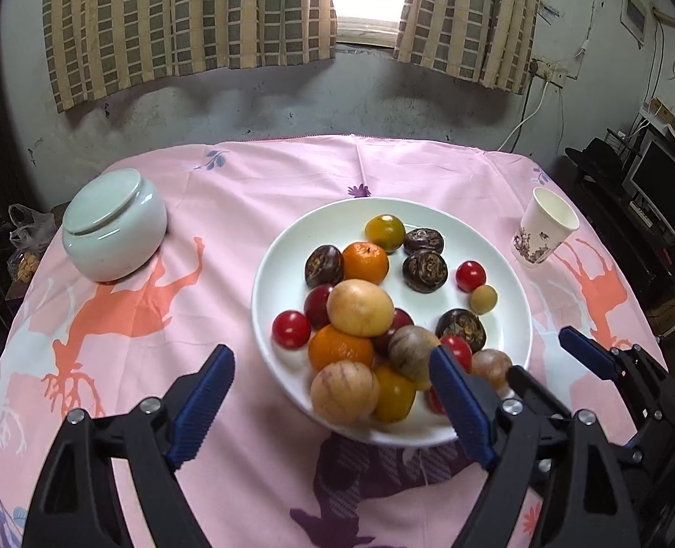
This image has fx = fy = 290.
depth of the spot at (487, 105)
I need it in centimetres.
Around 81.3 cm.
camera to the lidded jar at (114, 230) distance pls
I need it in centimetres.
Around 22.2 cm.
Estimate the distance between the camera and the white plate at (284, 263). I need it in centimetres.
Around 26.3 cm.
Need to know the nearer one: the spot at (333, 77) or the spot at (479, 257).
The spot at (479, 257).
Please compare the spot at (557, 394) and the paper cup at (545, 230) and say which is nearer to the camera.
The spot at (557, 394).
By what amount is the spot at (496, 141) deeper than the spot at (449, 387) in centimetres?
Around 84.2 cm.
